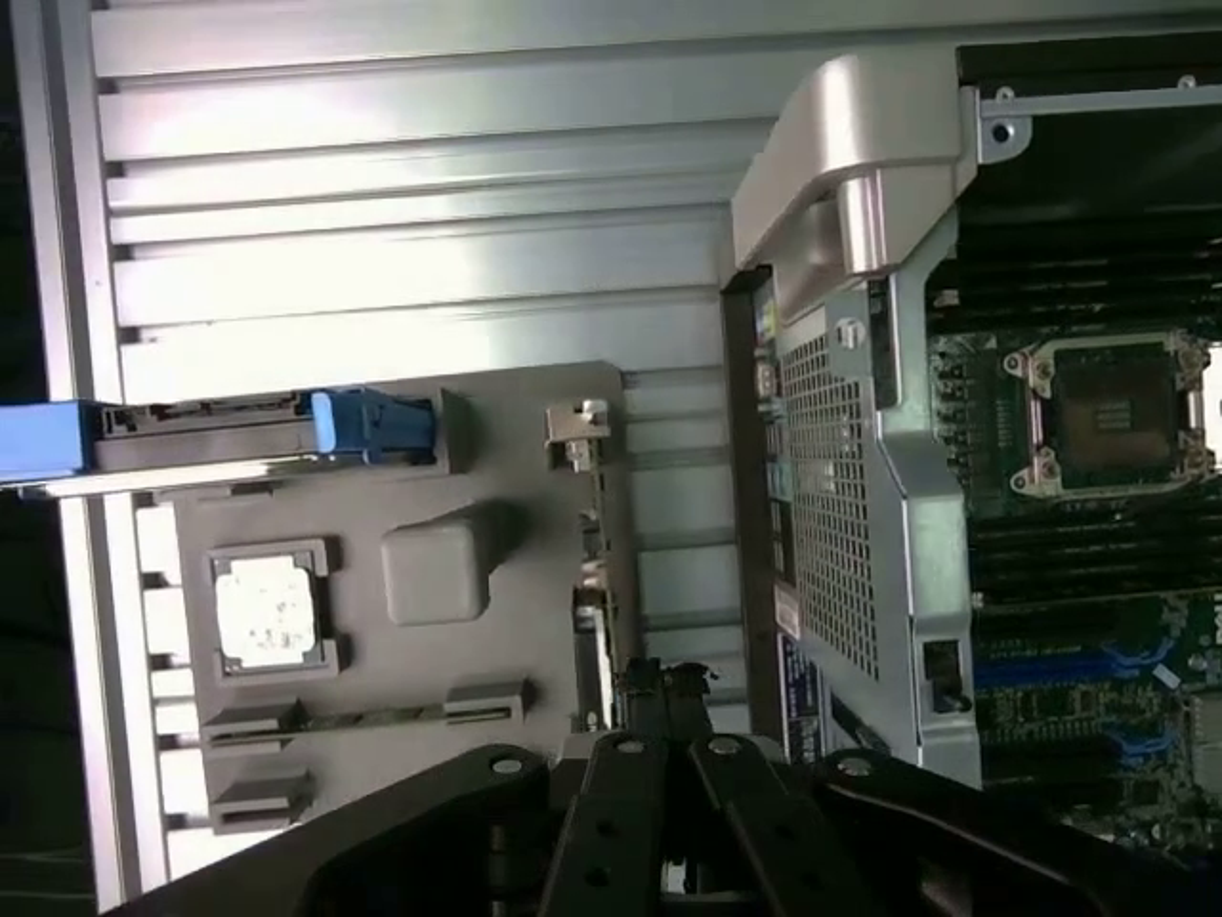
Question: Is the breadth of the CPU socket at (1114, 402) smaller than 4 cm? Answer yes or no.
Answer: No.

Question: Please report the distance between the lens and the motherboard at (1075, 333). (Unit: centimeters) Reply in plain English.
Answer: In camera coordinates, the motherboard at (1075, 333) has a depth of 35 cm.

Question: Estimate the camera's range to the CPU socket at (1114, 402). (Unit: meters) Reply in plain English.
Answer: Looking through the camera, the CPU socket at (1114, 402) is about 0.35 m away.

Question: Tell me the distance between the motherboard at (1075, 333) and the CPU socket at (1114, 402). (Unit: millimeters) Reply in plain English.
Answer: Going straight from the motherboard at (1075, 333) to the CPU socket at (1114, 402) covers 37 mm.

